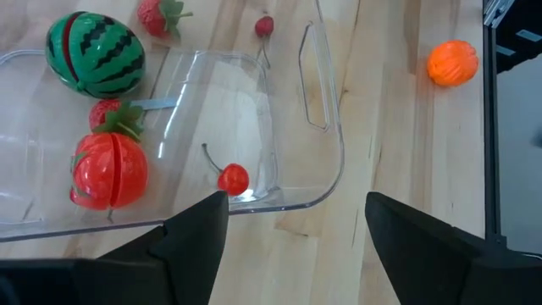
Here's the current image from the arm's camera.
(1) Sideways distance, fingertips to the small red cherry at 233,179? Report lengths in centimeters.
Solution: Compared with the fingertips, the small red cherry at 233,179 sits off to the side by 4.3 centimeters left.
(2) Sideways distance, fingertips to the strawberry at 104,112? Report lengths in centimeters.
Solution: Compared with the fingertips, the strawberry at 104,112 sits off to the side by 13.5 centimeters left.
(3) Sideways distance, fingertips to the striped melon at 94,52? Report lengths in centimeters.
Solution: Compared with the fingertips, the striped melon at 94,52 sits off to the side by 13.1 centimeters left.
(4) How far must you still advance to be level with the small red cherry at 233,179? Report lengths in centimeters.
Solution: Looking down the gripper's axis, the fingertips are behind the small red cherry at 233,179 by 10.7 centimeters.
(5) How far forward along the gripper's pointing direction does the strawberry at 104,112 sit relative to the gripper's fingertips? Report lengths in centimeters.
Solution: Counting only the direction the gripper points, the strawberry at 104,112 is ahead of the jaw tips by 10.2 centimeters.
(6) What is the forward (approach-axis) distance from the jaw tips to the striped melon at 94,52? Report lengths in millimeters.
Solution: The striped melon at 94,52 lies ahead of the gripper tips, along the gripper axis, by 98 millimeters.
